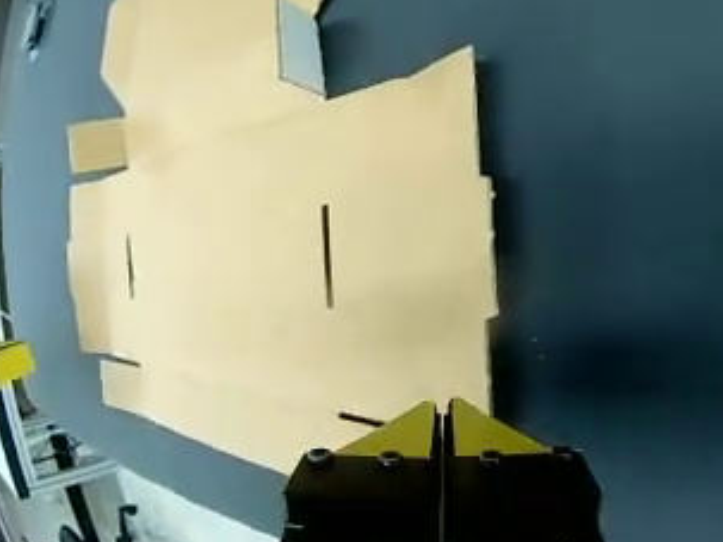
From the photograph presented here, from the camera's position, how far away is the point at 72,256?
377mm

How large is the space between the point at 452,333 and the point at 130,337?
0.271 m

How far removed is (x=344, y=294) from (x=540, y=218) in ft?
0.297

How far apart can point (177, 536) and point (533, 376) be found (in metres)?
2.377

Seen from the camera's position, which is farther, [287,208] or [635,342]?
[287,208]

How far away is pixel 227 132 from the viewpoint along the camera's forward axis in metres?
0.260

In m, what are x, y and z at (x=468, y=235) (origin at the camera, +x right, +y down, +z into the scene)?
(0.035, -0.012, 0.164)

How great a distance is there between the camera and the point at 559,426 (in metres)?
0.162

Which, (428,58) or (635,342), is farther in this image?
(428,58)

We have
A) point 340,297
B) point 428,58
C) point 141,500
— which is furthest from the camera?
point 141,500

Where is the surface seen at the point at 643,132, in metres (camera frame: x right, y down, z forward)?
(0.088, -0.043, 0.137)

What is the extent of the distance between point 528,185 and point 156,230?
0.244 meters

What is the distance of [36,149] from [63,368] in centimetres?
25.6

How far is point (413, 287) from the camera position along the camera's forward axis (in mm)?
193

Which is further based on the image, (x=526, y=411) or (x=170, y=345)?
(x=170, y=345)

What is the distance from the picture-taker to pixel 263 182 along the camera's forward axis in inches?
9.58

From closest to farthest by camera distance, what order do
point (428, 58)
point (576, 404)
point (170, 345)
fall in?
point (576, 404) < point (428, 58) < point (170, 345)

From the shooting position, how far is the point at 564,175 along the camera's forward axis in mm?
155

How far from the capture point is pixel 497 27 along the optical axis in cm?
16.4

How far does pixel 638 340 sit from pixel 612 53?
0.315 feet

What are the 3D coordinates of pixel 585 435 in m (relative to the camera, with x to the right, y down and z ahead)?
(0.076, 0.059, 0.156)

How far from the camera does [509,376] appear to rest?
0.173 meters

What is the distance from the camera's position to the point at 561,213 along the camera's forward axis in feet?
0.513
